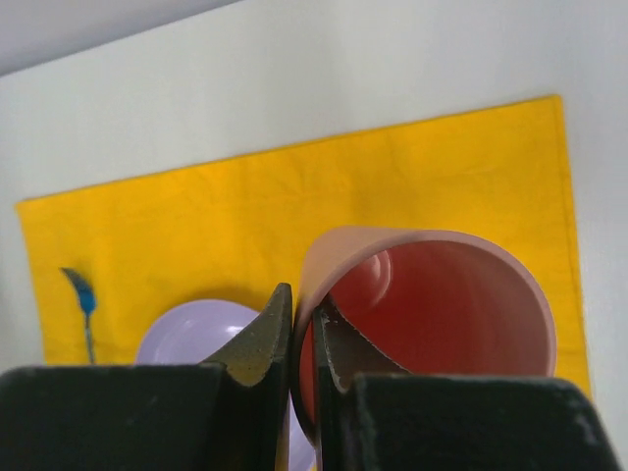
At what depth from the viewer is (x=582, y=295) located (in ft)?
0.934

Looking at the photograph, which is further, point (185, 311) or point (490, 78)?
point (185, 311)

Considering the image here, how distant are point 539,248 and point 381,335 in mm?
173

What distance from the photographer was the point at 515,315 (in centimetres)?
13.7

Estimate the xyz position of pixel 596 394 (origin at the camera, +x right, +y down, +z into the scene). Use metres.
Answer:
(0.215, 0.119, 0.289)

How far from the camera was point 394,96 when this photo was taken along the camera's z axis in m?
0.307

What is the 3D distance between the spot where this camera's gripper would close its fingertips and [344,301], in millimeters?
65

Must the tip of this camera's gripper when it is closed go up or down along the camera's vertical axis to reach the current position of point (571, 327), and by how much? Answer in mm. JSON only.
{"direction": "down", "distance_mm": 47}

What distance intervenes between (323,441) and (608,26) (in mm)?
338

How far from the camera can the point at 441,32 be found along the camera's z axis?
29.3 cm

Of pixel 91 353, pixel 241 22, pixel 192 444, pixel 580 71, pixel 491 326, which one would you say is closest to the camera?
pixel 192 444

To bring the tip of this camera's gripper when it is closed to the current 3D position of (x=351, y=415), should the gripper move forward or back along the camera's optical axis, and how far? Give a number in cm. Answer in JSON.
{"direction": "back", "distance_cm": 11.3}

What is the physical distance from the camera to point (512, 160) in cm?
28.7

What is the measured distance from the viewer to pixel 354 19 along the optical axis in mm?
310

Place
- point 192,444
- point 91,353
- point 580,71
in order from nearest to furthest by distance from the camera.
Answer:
point 192,444
point 580,71
point 91,353

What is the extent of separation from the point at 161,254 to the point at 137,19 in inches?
8.76

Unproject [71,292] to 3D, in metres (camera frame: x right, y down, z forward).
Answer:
(-0.271, 0.060, 0.425)

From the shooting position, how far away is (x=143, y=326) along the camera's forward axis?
40.1 centimetres

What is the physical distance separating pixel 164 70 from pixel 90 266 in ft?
0.723

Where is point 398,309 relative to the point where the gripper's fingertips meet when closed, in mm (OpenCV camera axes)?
(47, 16, 48)

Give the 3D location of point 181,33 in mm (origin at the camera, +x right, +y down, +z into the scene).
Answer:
(-124, -191, 356)

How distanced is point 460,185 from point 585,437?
11.41 inches

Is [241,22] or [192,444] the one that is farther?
[241,22]

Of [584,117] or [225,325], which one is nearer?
[584,117]

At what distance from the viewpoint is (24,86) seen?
16.33 inches

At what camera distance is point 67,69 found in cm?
39.6

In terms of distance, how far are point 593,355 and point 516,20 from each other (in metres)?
0.256
